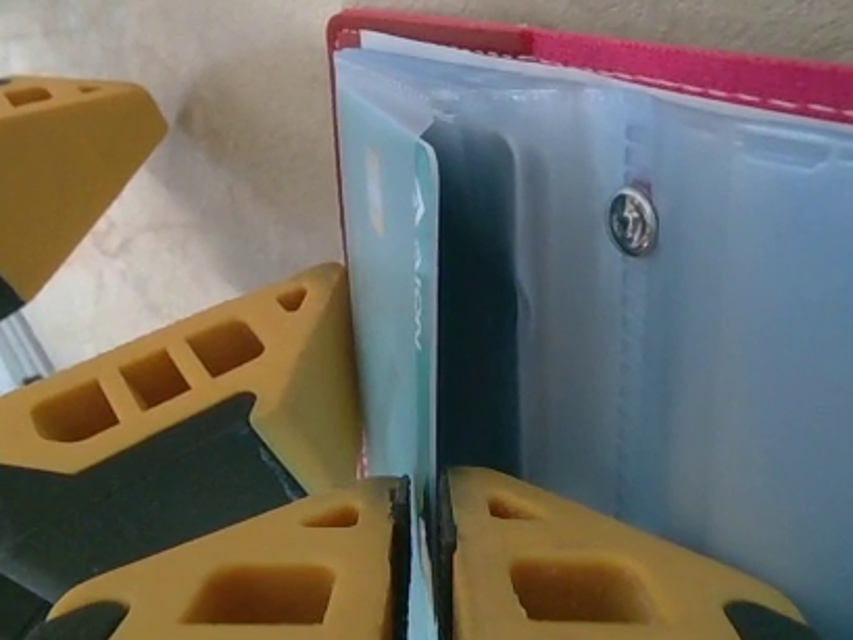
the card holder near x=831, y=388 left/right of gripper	right
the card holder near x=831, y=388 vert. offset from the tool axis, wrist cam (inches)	up: 1.0
